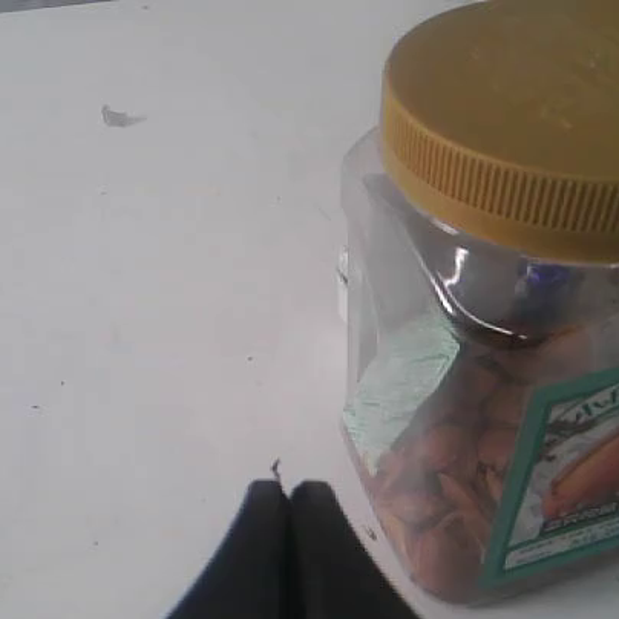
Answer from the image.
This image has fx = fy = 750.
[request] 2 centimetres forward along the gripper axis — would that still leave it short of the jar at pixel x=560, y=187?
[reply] yes
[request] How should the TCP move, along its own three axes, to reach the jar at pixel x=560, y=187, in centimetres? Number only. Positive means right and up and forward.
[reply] (+4.9, +4.8, +3.7)
